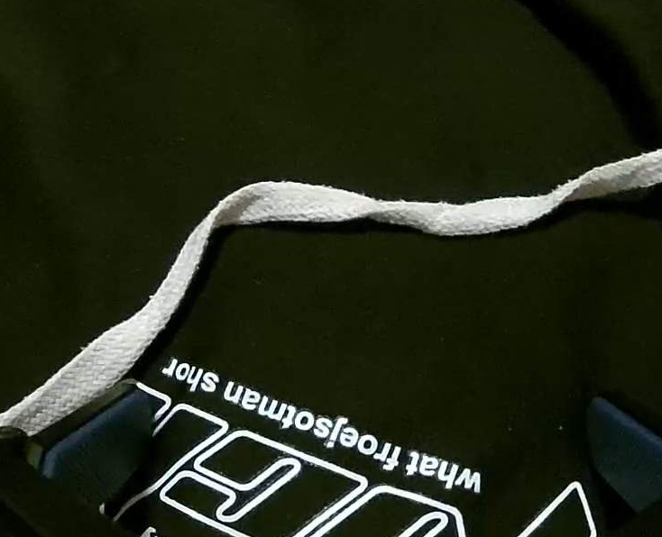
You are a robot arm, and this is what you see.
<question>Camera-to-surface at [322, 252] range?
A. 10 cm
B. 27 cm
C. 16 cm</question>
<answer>C</answer>
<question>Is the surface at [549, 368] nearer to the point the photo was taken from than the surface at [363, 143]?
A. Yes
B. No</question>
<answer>A</answer>
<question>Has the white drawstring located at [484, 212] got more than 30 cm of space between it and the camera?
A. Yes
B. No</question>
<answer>B</answer>
